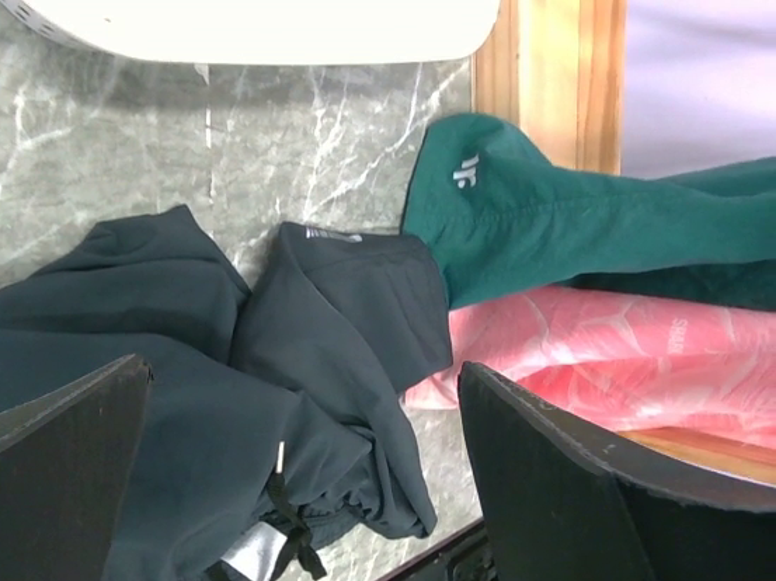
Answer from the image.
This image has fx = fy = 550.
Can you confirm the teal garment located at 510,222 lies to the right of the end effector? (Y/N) Y
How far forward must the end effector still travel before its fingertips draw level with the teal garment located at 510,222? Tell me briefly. 22.7cm in the pointing direction.
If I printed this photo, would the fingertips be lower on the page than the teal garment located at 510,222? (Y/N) Y.
